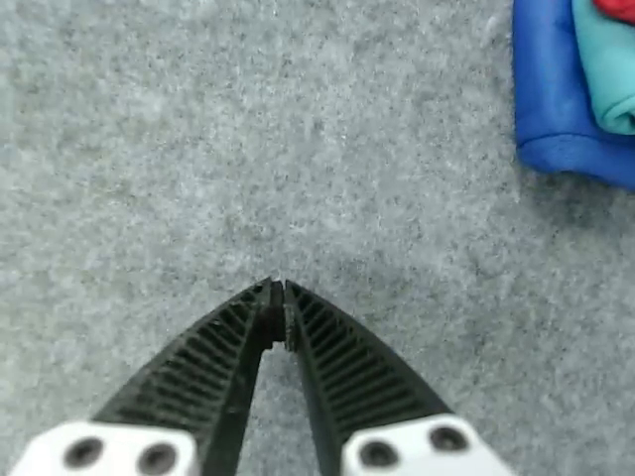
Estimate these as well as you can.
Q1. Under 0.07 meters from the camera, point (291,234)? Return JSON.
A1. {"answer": false}

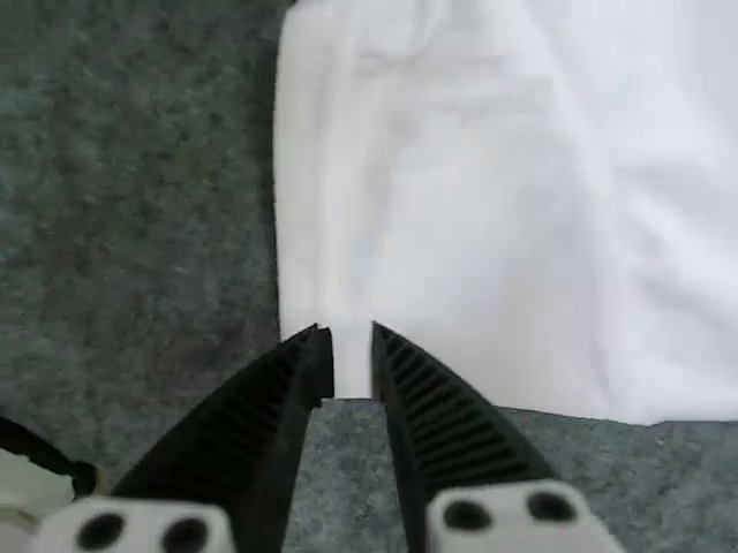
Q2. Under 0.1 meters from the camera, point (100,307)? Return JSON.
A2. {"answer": false}

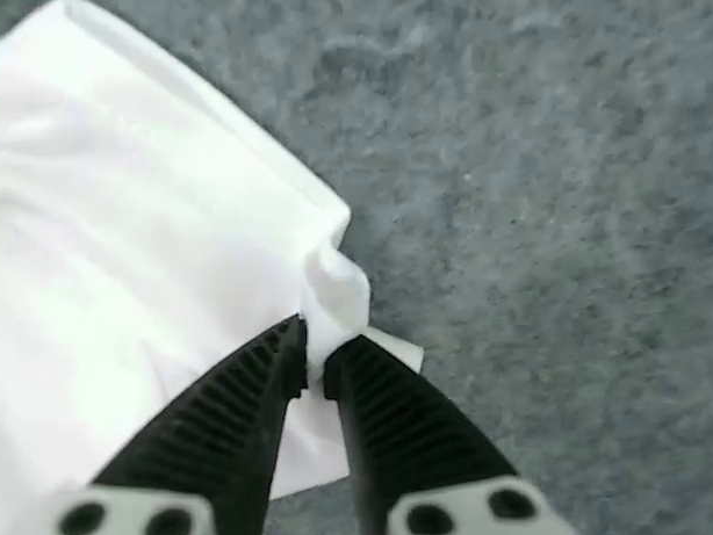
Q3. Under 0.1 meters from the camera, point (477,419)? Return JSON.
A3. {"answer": false}

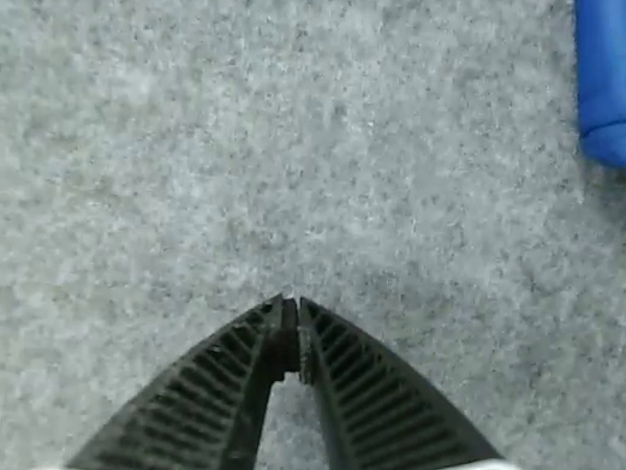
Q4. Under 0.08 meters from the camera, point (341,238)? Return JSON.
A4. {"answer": false}

